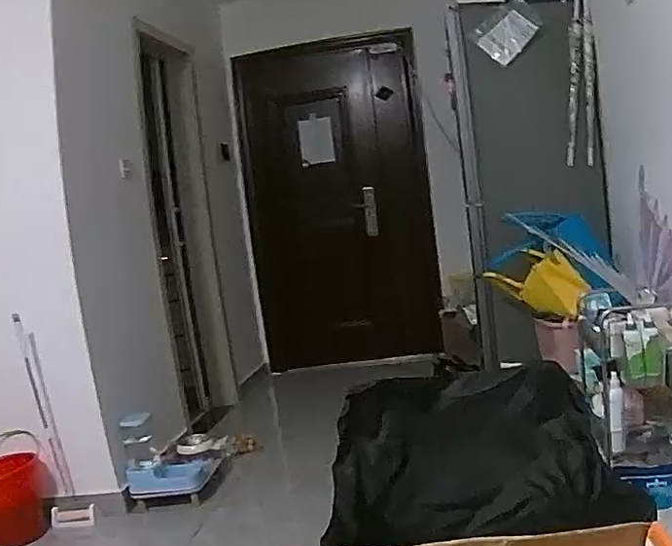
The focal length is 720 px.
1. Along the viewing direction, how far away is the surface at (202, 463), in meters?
2.755
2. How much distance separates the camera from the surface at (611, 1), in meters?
2.247
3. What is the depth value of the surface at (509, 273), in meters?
2.594
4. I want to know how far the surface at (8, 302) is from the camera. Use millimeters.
2586
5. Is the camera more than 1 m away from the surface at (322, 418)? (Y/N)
Y
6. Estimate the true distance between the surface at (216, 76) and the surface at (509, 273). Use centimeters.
265.8
